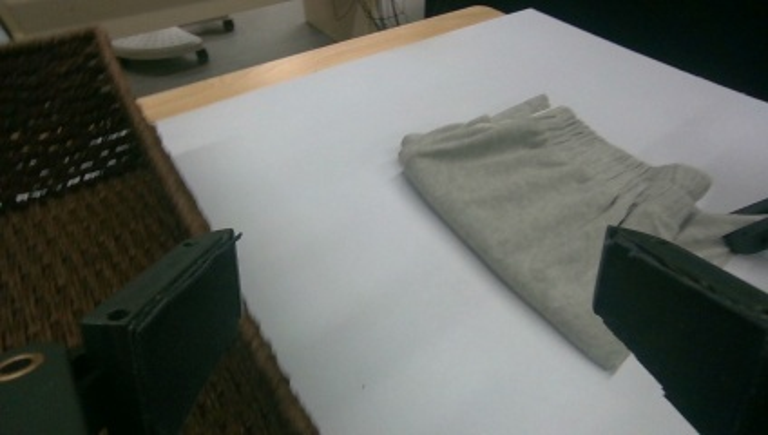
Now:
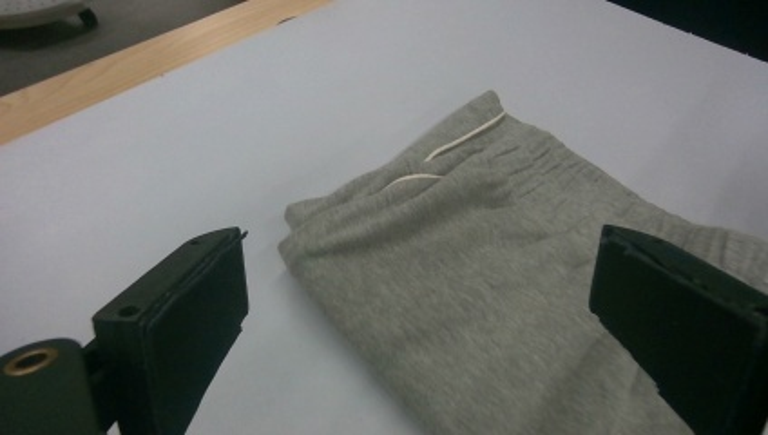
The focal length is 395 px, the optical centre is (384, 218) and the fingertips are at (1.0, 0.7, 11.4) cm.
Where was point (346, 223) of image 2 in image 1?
[442, 141]
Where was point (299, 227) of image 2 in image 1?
[413, 143]
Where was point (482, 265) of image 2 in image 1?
[523, 174]
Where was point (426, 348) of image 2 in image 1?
[483, 208]
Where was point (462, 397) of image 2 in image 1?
[503, 232]
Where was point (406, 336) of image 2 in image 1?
[472, 201]
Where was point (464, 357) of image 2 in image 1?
[506, 217]
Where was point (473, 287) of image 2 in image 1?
[516, 182]
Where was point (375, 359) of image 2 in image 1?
[451, 211]
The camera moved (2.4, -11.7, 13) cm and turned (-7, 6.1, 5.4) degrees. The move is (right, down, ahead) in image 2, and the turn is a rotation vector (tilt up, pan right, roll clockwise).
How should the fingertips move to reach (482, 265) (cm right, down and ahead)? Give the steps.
Same point in image 1: (523, 174)
Lens distortion: small
With the camera's turn undone = (523, 174) rotated by (7, -6.1, -5.4) degrees = (473, 115)
Disparity in y = 115 - 265 = -150 px
Pixels from centre = 115 - 218 = -103 px
Depth = (focal length × move down - pixels from centre × move ahead) / disparity = (395 × (-11.7) - (-103) × 13) / (-150) = (-4621.5 - (-1339)) / (-150) = -3282.5 / (-150) = 21.9 cm
Right of the camera = (x - centre x) × depth / focal length = (482 - 384) × 21.9 / 395 = 5.4 cm
Down from the camera = (y - centre y) × depth / focal length = (265 - 218) × 21.9 / 395 = 2.6 cm
From the fingertips = (right, down, depth) - fingertips = (5.4, 2.6, 21.9) - (1.0, 0.7, 11.4) = (4.4, 1.9, 10.5) cm
Between the fingers? no
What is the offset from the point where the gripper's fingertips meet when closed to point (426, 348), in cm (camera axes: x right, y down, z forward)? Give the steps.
Same point in image 1: (483, 208)
Lens distortion: small
With the camera's turn undone = (483, 208) rotated by (7, -6.1, -5.4) degrees = (437, 153)
Disparity in y = 153 - 348 = -195 px
Pixels from centre = 153 - 218 = -65 px
Depth = (focal length × move down - pixels from centre × move ahead) / disparity = (395 × (-11.7) - (-65) × 13) / (-195) = (-4621.5 - (-845)) / (-195) = -3776.5 / (-195) = 19.4 cm
Right of the camera = (x - centre x) × depth / focal length = (426 - 384) × 19.4 / 395 = 2.1 cm
Down from the camera = (y - centre y) × depth / focal length = (348 - 218) × 19.4 / 395 = 6.4 cm
From the fingertips = (right, down, depth) - fingertips = (2.1, 6.4, 19.4) - (1.0, 0.7, 11.4) = (1.1, 5.7, 8.0) cm
Between the fingers? no
